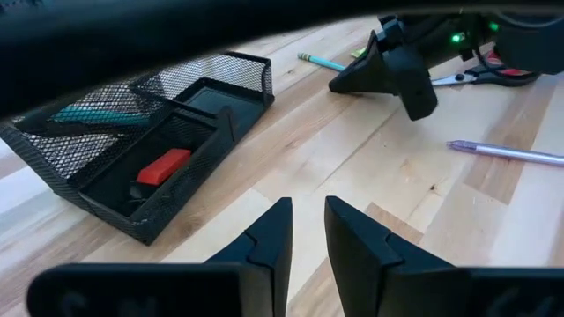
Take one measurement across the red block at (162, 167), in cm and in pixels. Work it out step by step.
Physical span: about 4.9 cm
Edge pixels: (142, 182), (188, 150)
Span in pixels = sqrt((188 - 142)^2 + (182 - 150)^2) = 56 px
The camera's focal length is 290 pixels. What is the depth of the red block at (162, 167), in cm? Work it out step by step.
Depth = focal length * physical span / span in pixels = 290 * 4.9 / 56 = 25.4 cm
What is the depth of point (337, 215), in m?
0.09
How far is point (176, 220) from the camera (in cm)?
22.9
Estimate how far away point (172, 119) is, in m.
0.27
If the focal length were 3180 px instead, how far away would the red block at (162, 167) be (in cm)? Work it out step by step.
Depth = focal length * physical span / span in pixels = 3180 * 4.9 / 56 = 278.3 cm
